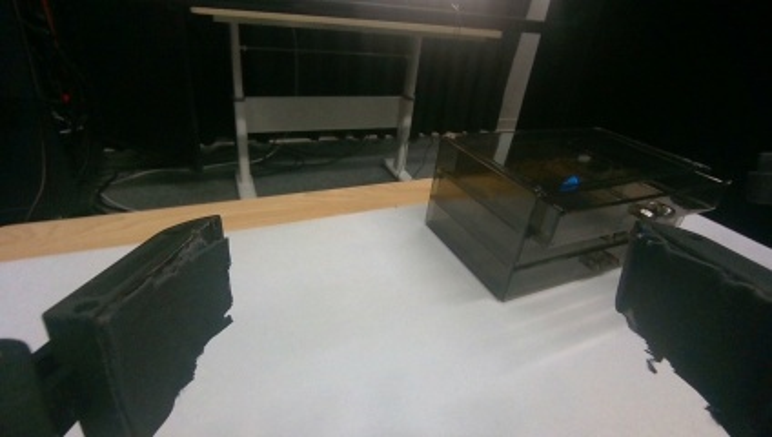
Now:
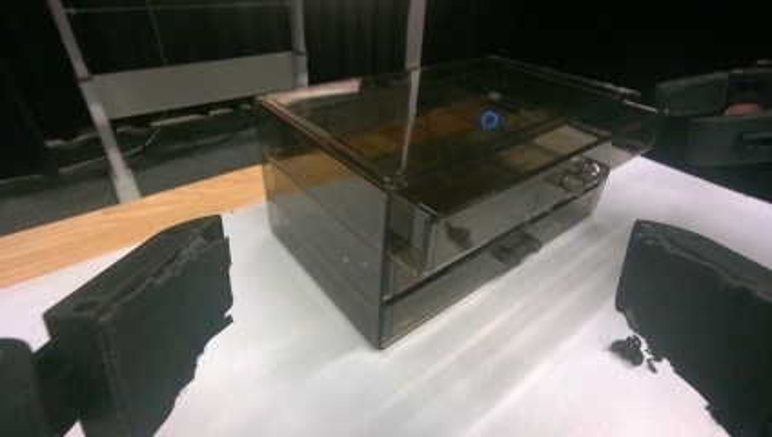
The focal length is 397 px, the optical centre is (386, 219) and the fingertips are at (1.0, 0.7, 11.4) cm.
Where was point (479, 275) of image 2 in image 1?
[572, 273]
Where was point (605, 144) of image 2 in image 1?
[667, 197]
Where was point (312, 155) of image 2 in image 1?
[479, 176]
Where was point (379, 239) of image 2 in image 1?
[523, 225]
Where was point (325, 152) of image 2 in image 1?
[494, 173]
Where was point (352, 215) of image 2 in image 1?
[504, 212]
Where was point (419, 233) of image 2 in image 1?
[549, 224]
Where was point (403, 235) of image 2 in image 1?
[535, 226]
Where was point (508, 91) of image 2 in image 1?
[602, 155]
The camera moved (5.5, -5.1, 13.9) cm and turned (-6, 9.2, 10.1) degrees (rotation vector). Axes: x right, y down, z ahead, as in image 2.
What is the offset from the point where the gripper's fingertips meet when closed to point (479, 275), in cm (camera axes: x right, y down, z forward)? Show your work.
Match in image 1: (572, 273)
Lens distortion: small
Without the rotation = (572, 273) rotated by (6, -9.2, -10.1) degrees = (501, 203)
Disparity in y = 203 − 275 = -72 px
Pixels from centre = 203 − 219 = -16 px
Depth = (focal length × move down − pixels from centre × move ahead) / disparity = (397 × (-5.1) − (-16) × 13.9) / (-72) = (-2024.7 − (-222.4)) / (-72) = -1802.3 / (-72) = 25.0 cm
Right of the camera = (x − centre x) × depth / focal length = (479 − 386) × 25.0 / 397 = 5.9 cm
Down from the camera = (y − centre y) × depth / focal length = (275 − 219) × 25.0 / 397 = 3.5 cm
From the fingertips = (right, down, depth) − fingertips = (5.9, 3.5, 25.0) − (1.0, 0.7, 11.4) = (4.9, 2.8, 13.6) cm
Between the fingers? no
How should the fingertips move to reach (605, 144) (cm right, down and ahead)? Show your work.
Match in image 1: (667, 197)
Lens distortion: small, but the parallax is too slight for a reliable depth
Depth by eye ≈ 23.2 cm
Right of the camera = (x − centre x) × depth / focal length = (605 − 386) × 23.2 / 397 = 12.8 cm
Down from the camera = (y − centre y) × depth / focal length = (144 − 219) × 23.2 / 397 = -4.4 cm
From the fingertips = (right, down, depth) − fingertips = (12.8, -4.4, 23.2) − (1.0, 0.7, 11.4) = (11.8, -5.1, 11.8) cm
Between the fingers? no
